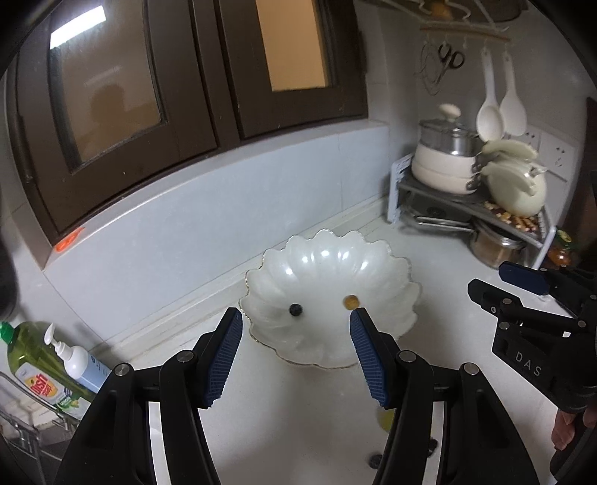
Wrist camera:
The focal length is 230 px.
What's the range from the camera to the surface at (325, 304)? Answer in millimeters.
In this image, the depth of the surface at (325, 304) is roughly 396 millimeters.
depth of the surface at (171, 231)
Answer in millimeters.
From the viewpoint of this photo, the surface at (171, 231) is 313 millimeters away.
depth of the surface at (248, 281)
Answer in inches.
From the lens, the surface at (248, 281) is about 14.9 inches away.
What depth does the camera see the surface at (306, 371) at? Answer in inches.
The surface at (306, 371) sits 12.2 inches from the camera.
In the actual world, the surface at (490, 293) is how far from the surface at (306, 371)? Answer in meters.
The estimated distance from the surface at (306, 371) to the surface at (490, 293) is 0.271 meters.
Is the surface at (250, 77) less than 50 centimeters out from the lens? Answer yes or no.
Yes.
